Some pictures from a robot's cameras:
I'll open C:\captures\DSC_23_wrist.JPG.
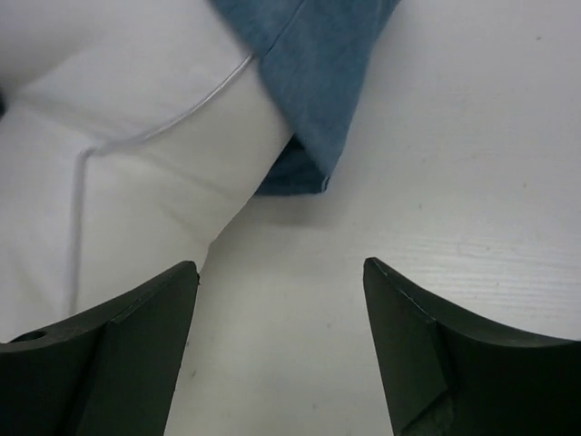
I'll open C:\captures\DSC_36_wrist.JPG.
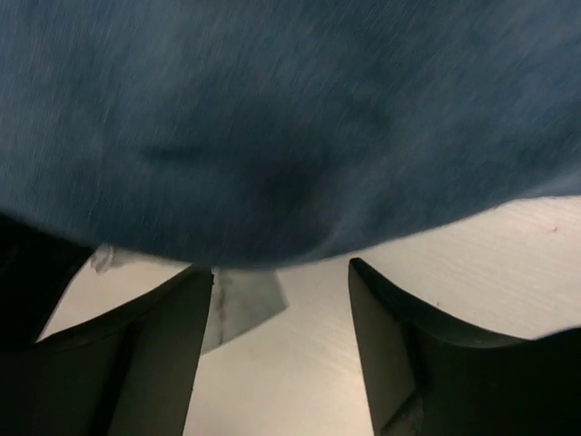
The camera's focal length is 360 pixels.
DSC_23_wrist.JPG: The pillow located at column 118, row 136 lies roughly 0.10 meters from the fingertips.
